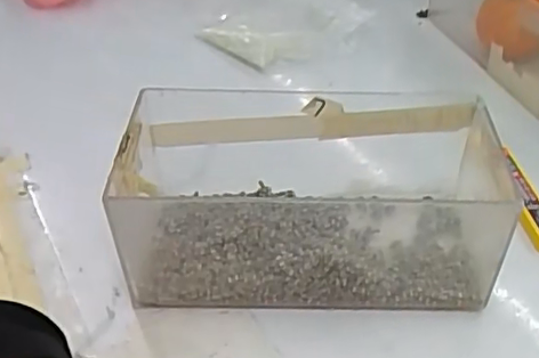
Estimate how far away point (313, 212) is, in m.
0.300
